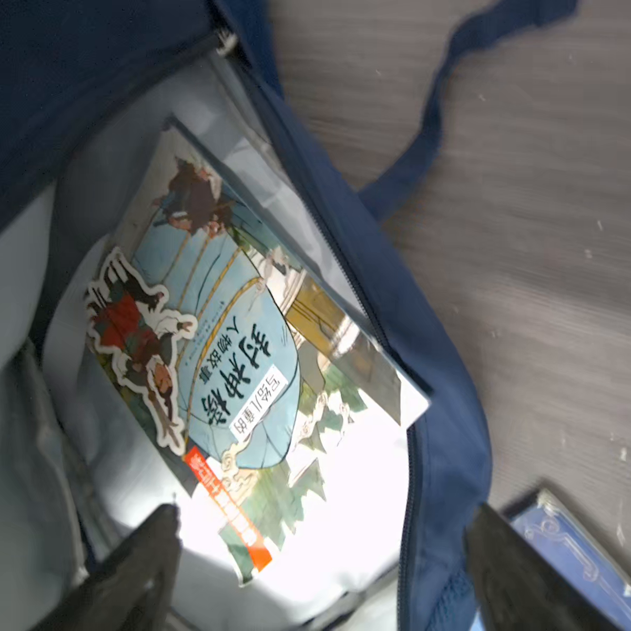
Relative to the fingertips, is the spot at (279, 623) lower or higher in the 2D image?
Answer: In the 2D image, the spot at (279, 623) appears lower than the fingertips.
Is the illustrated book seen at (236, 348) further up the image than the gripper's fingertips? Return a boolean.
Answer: True.
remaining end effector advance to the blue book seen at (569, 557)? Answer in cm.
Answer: Roughly 5 cm.
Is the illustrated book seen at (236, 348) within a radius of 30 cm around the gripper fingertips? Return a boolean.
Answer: True
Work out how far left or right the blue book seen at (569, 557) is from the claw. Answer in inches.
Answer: Looks like 5 in right.
